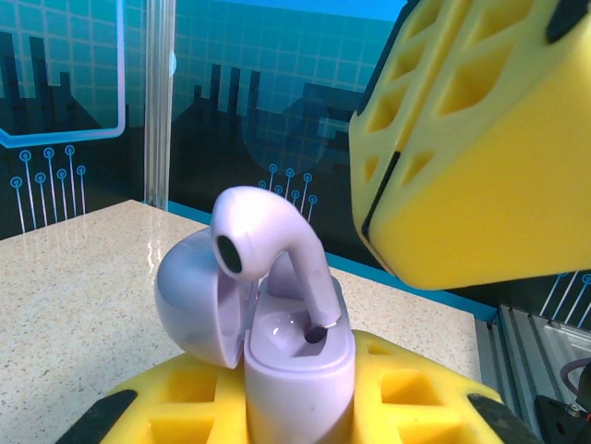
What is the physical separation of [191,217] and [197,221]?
0.258 feet

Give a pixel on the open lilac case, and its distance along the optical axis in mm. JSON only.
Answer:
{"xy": [295, 365], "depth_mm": 59}

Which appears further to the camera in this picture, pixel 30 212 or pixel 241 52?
pixel 241 52

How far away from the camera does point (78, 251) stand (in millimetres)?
557

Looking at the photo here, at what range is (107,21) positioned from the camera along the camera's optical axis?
24.06 inches

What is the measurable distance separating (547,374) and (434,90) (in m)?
0.550

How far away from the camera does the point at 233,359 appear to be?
2.57 inches

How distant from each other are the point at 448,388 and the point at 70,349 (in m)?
0.425

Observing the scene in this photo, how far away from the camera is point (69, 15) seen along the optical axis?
55.3cm

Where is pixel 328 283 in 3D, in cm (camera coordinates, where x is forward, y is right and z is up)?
(6.9, 0.6, -1.2)

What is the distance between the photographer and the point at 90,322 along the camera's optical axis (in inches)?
16.47

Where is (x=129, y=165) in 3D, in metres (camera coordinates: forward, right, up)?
(0.746, -0.345, 0.117)

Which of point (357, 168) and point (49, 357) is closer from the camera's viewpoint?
point (357, 168)

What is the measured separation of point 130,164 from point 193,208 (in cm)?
16.0

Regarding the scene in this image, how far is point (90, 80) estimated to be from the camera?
24.18 inches

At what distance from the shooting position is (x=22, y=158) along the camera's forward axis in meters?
0.548

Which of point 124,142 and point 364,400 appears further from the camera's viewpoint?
point 124,142

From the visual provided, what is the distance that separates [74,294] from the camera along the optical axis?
1.505ft
